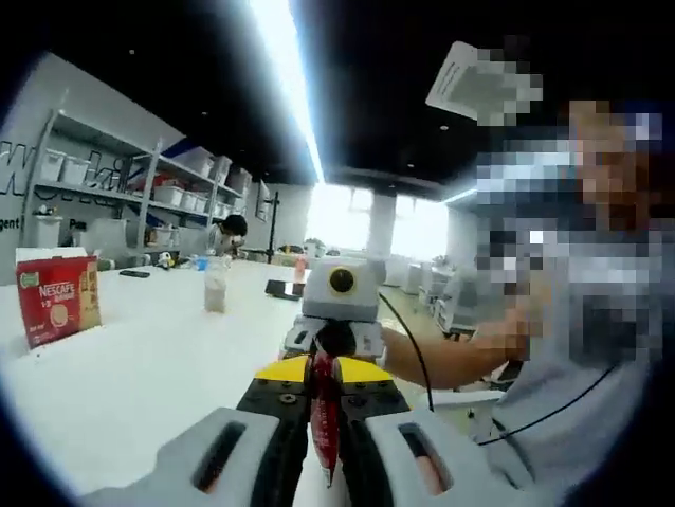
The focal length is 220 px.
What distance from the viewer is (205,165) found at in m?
2.845

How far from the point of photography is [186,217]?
3217mm

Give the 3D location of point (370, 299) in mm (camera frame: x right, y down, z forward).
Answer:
(33, 45, 216)

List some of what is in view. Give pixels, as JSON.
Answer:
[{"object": "white tabletop", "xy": [126, 369]}]

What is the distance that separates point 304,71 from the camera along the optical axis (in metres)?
1.732

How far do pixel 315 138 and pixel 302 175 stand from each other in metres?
1.927

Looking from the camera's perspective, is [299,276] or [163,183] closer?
[299,276]

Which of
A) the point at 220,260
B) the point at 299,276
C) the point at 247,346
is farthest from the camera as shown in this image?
the point at 299,276

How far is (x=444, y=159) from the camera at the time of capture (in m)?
3.230

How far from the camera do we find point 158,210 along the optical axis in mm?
2473

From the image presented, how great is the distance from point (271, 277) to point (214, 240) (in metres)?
1.320

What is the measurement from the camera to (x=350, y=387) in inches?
2.90

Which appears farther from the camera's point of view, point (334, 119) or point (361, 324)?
point (334, 119)

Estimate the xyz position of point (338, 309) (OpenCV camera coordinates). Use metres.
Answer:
(0.001, 0.055, 0.214)

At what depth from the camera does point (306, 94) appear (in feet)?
7.078

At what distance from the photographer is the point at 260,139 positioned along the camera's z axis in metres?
3.344

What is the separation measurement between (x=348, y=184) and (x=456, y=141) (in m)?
3.022

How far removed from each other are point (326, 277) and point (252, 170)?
559.6 centimetres
